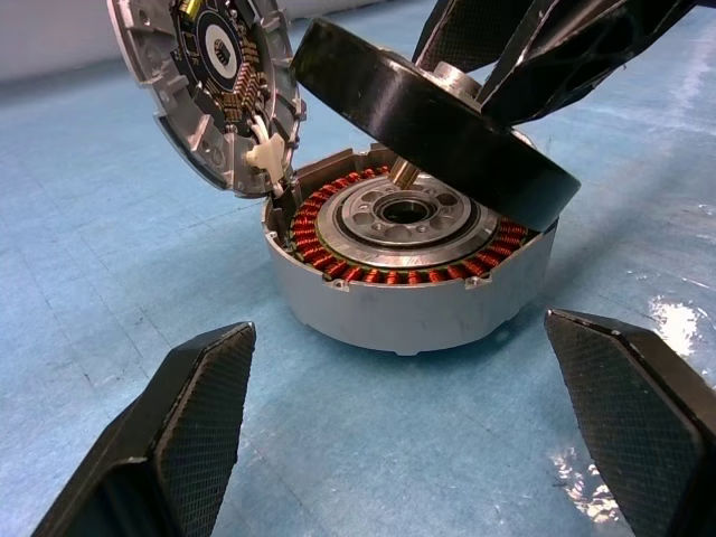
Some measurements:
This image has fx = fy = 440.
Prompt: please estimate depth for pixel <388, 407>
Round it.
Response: Around 0.13m.

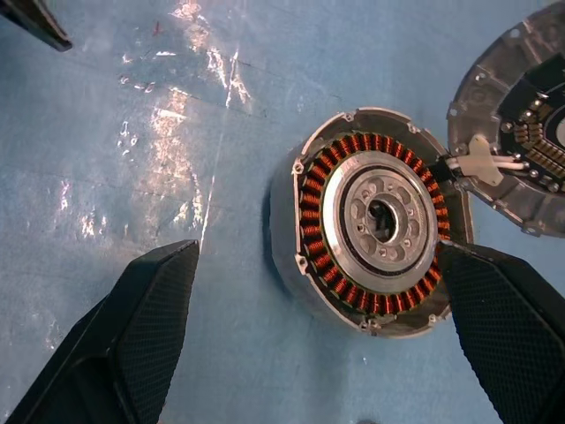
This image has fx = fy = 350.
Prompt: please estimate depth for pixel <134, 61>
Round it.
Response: Around 0.16m.

